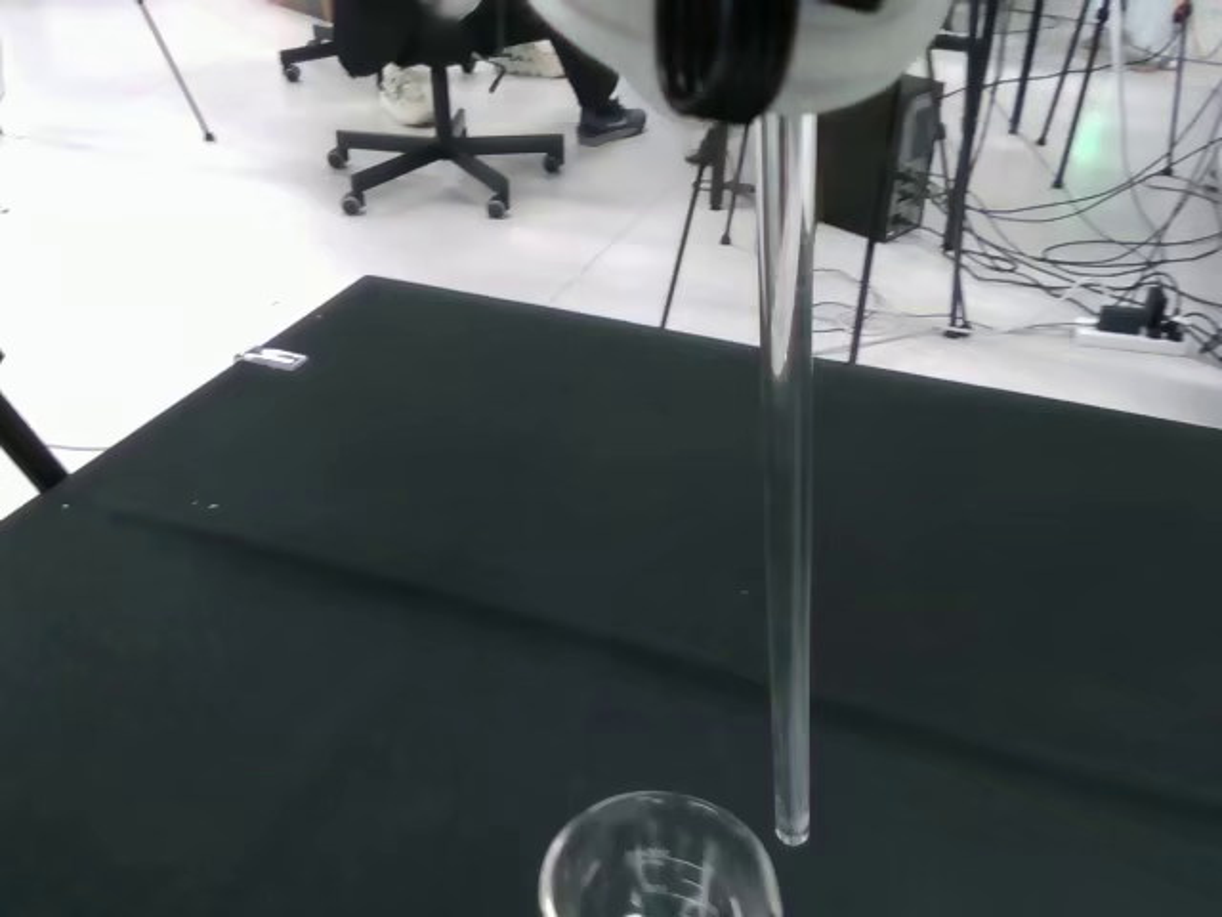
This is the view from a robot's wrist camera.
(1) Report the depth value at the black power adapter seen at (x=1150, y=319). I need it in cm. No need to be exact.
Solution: 257 centimeters
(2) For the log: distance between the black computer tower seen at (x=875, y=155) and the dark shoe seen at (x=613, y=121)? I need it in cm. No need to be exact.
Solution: 103 centimeters
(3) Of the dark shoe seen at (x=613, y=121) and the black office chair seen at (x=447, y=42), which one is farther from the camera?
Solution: The dark shoe
